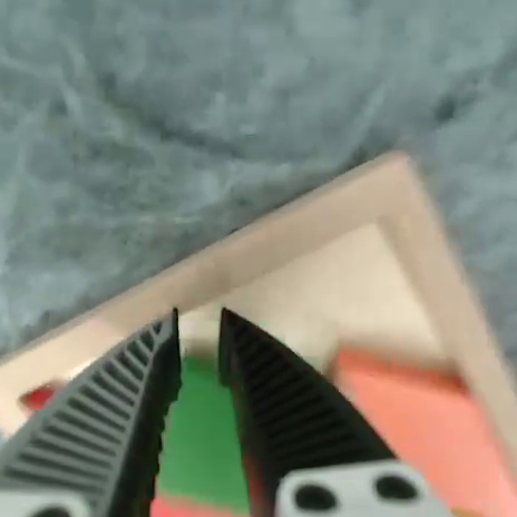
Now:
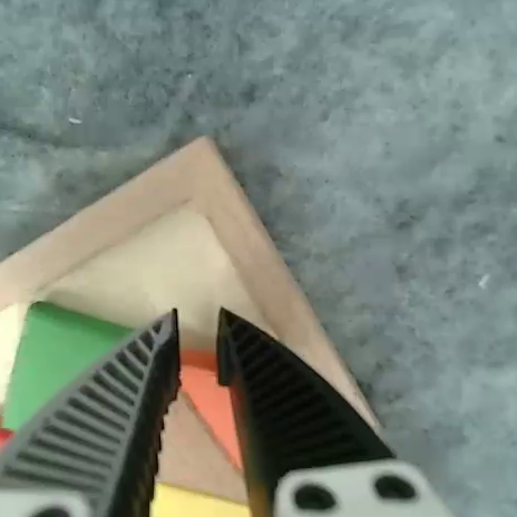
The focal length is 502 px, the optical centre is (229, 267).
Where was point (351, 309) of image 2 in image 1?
[514, 327]
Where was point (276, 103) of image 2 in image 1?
[472, 117]
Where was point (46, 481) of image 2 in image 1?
on the gripper
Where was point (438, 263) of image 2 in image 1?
out of view
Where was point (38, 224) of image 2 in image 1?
[198, 236]
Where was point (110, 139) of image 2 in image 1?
[286, 151]
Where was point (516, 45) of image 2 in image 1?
out of view
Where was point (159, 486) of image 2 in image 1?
hidden
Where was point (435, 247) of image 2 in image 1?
out of view
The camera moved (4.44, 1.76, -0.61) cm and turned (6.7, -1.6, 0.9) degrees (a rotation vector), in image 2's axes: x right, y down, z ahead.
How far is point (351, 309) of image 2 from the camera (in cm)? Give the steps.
Same point in image 1: (514, 327)
Lens distortion: small
Without the rotation = (514, 327) rotated by (-6.7, 1.6, -0.9) degrees = (541, 384)
Disparity in x = 541 - 351 = 190 px
Pixels from centre = 541 - 229 = 312 px
Depth = (focal length × move right - pixels from centre × move ahead) / disparity = (502 × 4.44 - 312 × (-0.61)) / 190 = (2228.88 - (-190.32)) / 190 = 2419.2 / 190 = 12.7 cm
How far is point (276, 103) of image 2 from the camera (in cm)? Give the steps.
Same point in image 1: (472, 117)
Lens distortion: small
Without the rotation = (472, 117) rotated by (-6.7, 1.6, -0.9) degrees = (481, 174)
Disparity in x = 481 - 276 = 205 px
Pixels from centre = 481 - 229 = 252 px
Depth = (focal length × move right - pixels from centre × move ahead) / disparity = (502 × 4.44 - 252 × (-0.61)) / 205 = (2228.88 - (-153.72)) / 205 = 2382.6 / 205 = 11.6 cm
